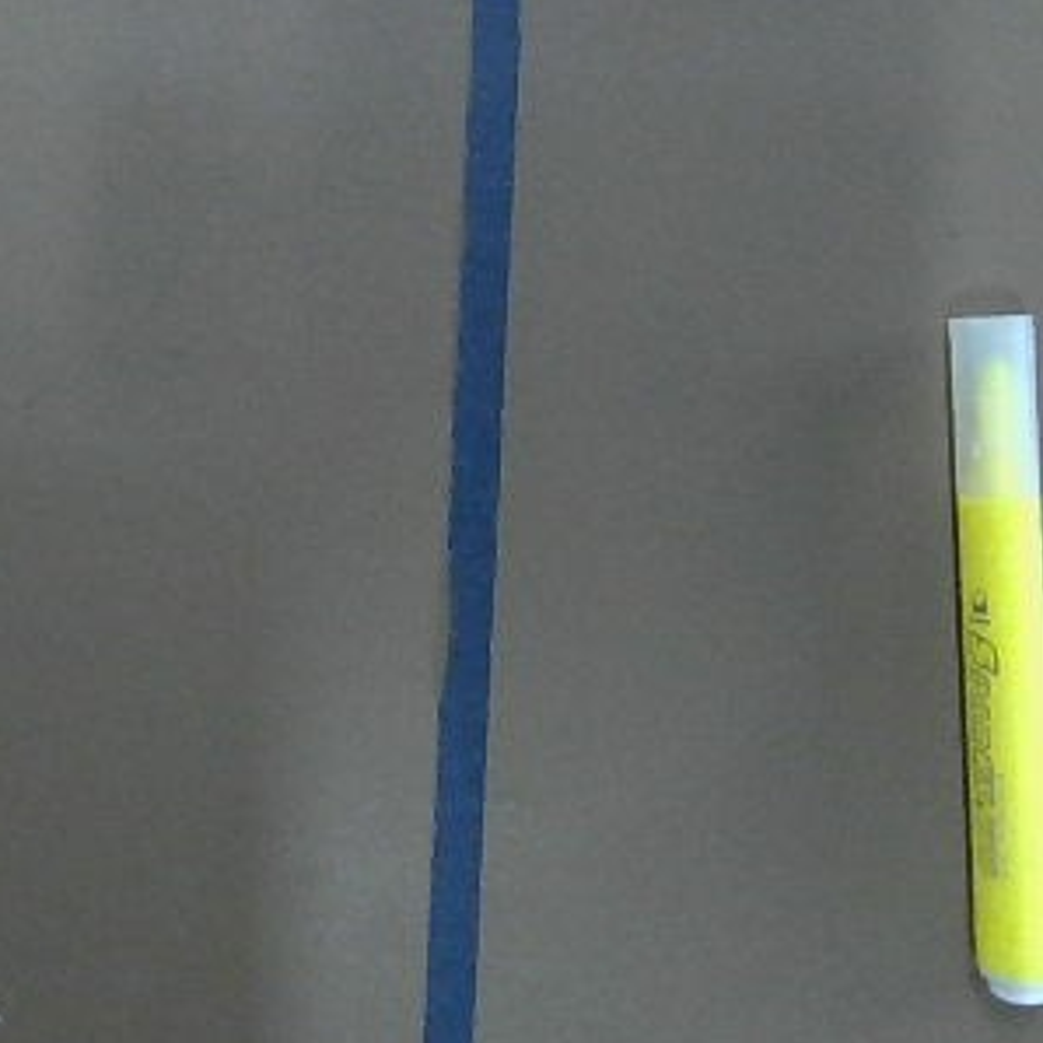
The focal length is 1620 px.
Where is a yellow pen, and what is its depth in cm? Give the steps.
Location: (1009, 656)
Opposite edges: (988, 315), (1021, 1007)
Span in pixels = √((1021 - 988)² + (1007 - 315)²) = 693 px
Actual span ≈ 13.5 cm
Depth = focal length · actual span / span in pixels = 1620 · 13.5 / 693 = 31.6 cm
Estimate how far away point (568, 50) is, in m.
0.33
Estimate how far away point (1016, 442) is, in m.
0.32
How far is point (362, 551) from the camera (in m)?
0.33
